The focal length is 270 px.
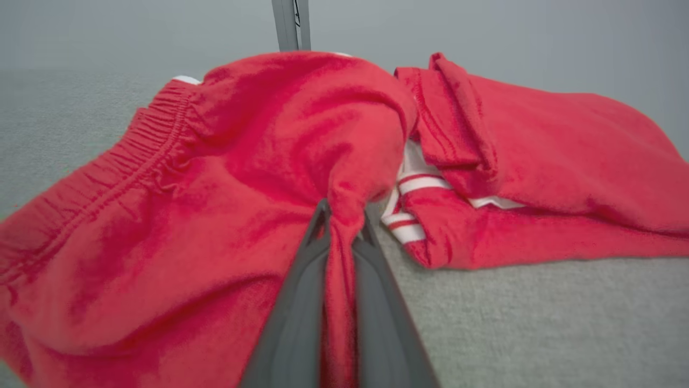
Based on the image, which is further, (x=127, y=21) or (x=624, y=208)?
(x=127, y=21)

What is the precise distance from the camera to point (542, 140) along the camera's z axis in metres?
0.147

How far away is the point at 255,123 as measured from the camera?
5.95 inches

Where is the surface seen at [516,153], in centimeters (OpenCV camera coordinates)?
(8.9, -1.9, 13.3)

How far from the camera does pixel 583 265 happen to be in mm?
128

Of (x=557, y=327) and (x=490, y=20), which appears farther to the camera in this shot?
(x=490, y=20)

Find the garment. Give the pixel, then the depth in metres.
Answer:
[225, 177], 0.144 metres

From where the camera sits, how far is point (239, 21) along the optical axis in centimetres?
48.0

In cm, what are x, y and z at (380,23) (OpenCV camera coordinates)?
(6.8, -29.3, 45.8)

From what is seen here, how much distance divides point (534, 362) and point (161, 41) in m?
0.719

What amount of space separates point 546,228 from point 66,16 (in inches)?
33.60

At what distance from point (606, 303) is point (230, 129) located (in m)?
0.213

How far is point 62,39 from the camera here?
538 millimetres

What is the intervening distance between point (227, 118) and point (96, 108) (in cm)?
14.2

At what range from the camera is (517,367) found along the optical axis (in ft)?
0.326

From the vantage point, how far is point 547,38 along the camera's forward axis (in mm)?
439

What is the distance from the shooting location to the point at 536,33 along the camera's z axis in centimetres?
43.6

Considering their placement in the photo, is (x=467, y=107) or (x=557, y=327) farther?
(x=467, y=107)
